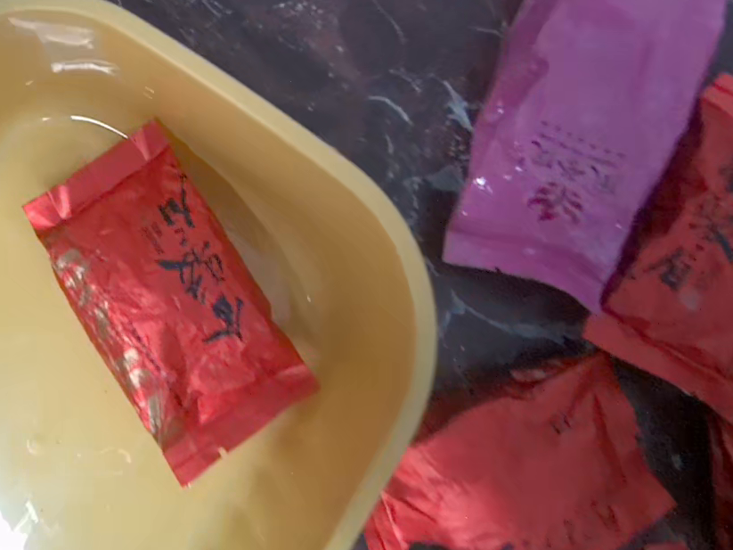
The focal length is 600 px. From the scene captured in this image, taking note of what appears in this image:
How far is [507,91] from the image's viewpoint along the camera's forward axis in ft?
0.77

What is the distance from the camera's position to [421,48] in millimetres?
243

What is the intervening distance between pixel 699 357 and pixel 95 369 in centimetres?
20.5

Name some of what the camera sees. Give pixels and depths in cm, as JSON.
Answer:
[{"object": "pink tea bag", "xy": [591, 76], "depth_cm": 22.8}]

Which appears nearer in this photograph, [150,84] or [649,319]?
[150,84]

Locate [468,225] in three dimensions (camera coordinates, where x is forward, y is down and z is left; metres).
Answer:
(0.228, -0.016, -0.031)

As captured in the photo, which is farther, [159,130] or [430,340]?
[159,130]

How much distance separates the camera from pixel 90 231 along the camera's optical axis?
0.18 meters

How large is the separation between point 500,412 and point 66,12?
18.0 cm

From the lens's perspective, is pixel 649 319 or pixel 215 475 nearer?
pixel 215 475

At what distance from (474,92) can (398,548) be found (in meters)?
0.16

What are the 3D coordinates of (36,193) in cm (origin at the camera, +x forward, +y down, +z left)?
(19.2, -2.7, 11.6)

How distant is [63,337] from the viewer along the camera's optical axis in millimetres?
195

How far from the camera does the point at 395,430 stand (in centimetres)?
16.7

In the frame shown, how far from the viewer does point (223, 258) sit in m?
0.19

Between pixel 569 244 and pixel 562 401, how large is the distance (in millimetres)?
49

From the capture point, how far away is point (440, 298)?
0.24 m

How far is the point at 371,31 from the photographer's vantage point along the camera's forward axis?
0.776ft
